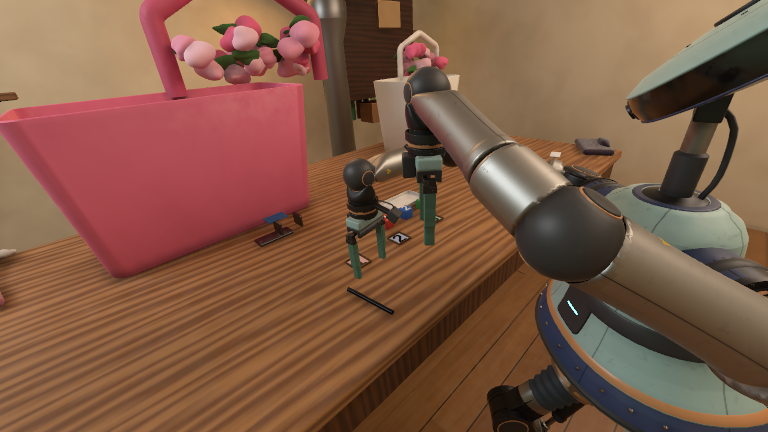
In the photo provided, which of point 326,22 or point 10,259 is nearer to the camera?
point 10,259

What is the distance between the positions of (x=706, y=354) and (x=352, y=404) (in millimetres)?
584

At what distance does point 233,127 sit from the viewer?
1000mm

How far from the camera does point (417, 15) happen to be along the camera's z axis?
3.930 m

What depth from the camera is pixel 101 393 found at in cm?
61.7

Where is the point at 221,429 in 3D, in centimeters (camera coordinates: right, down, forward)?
(-28.3, 37.1, 54.2)

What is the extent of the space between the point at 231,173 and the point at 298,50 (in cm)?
63.7

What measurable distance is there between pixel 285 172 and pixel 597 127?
307.9 centimetres

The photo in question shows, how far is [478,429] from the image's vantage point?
4.265ft

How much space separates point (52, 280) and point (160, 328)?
1.733 feet

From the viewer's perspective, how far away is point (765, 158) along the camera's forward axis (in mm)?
2294

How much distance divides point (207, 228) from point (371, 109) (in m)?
2.133

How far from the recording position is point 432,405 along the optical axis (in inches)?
55.08

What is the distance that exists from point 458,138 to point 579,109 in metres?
3.370

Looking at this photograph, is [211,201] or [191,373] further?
[211,201]

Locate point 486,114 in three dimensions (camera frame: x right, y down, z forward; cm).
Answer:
(122.9, -121.7, 373.9)

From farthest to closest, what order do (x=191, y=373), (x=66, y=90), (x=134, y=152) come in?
1. (x=66, y=90)
2. (x=134, y=152)
3. (x=191, y=373)

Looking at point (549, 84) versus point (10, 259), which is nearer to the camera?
point (10, 259)

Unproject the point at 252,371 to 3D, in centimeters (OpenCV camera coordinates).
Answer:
(-27.0, 31.9, 64.0)

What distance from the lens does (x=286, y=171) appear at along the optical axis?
1.192 meters

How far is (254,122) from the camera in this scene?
1.040 m

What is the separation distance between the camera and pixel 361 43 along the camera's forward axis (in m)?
2.616

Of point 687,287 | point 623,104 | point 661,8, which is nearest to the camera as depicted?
point 687,287
